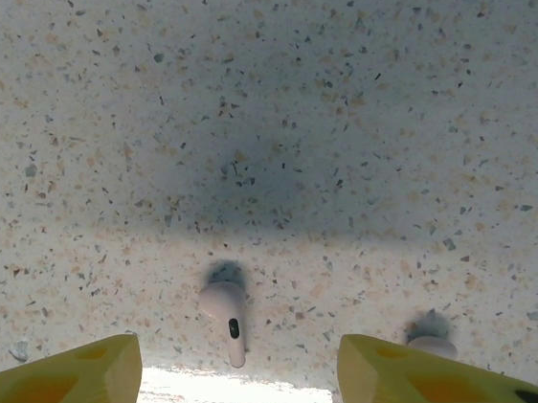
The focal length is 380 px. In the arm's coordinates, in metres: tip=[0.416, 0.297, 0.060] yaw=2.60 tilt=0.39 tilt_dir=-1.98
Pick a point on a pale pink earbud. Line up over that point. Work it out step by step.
Pale pink earbud: at (222, 299)
Where the gripper would land: (244, 304)
Offset right in the image ≈ -0.007 m
Offset up in the image ≈ 0.002 m
Image right, in the arm's axes = (cos(yaw), sin(yaw)) = (cos(2.60), sin(2.60)) = (-0.857, 0.516)
Image up, in the arm's axes = (-sin(yaw), cos(yaw)) = (-0.516, -0.857)
Move = offset right · image right + offset up · image up = -0.007 · (-0.857, 0.516) + 0.002 · (-0.516, -0.857) = (0.005, -0.005) m
Target = tip + move = (0.416, 0.297) + (0.005, -0.005) = (0.421, 0.292) m
Length of the move = √(0.005² + (-0.005)²) = 0.007 m
Lined up to begin with (within 0.02 m)? 0.007 < 0.02, so yes
